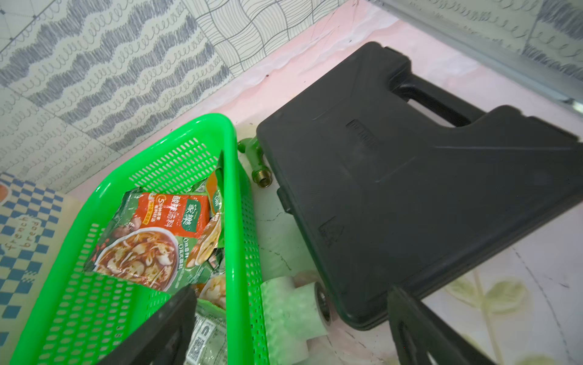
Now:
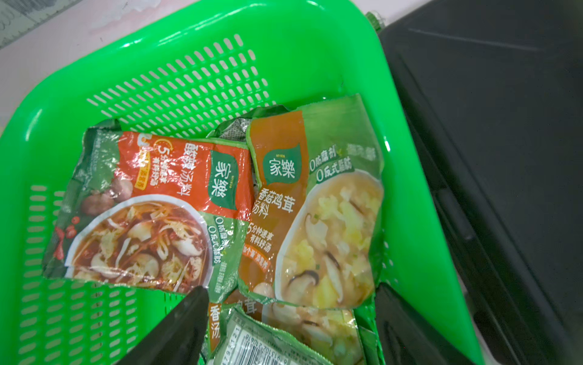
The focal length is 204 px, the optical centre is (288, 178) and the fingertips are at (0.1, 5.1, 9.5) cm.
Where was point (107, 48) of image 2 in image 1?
[141, 152]
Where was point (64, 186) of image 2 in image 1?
[107, 224]
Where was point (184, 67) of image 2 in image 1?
[173, 155]
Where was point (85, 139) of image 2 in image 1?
[123, 197]
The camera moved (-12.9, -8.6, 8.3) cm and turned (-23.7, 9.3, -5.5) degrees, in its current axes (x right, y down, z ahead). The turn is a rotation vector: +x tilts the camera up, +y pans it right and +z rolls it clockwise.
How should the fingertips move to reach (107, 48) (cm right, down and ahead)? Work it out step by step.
In image 1: (141, 152)
Lens distortion: small
Without the rotation = (141, 152) rotated by (23.7, -9.3, 5.5) degrees = (55, 19)
Parallax in x = 55 - 107 = -52 px
Pixels from centre = 55 - 288 = -233 px
Depth = (focal length · move right - pixels from centre · move ahead) / parallax = (204 · (-12.9) - (-233) · 8.3) / (-52) = (-2631.6 - (-1933.9)) / (-52) = -697.7 / (-52) = 13.4 cm
Right of the camera ≈ -11.9 cm
Down from the camera ≈ -7.9 cm
Offset = (right, down, depth) - fingertips = (-11.9, -7.9, 13.4) - (0.1, 5.1, 9.5) = (-12.0, -13.0, 3.9) cm
Between the fingers? no
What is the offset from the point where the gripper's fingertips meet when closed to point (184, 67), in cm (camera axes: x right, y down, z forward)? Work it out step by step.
In image 1: (173, 155)
Lens distortion: small
Without the rotation = (173, 155) rotated by (23.7, -9.3, 5.5) degrees = (106, 32)
Parallax in x = 106 - 184 = -78 px
Pixels from centre = 106 - 288 = -182 px
Depth = (focal length · move right - pixels from centre · move ahead) / parallax = (204 · (-12.9) - (-182) · 8.3) / (-78) = (-2631.6 - (-1510.6)) / (-78) = -1121 / (-78) = 14.4 cm
Right of the camera ≈ -7.3 cm
Down from the camera ≈ -7.3 cm
Offset = (right, down, depth) - fingertips = (-7.3, -7.3, 14.4) - (0.1, 5.1, 9.5) = (-7.4, -12.4, 4.9) cm
Between the fingers? no
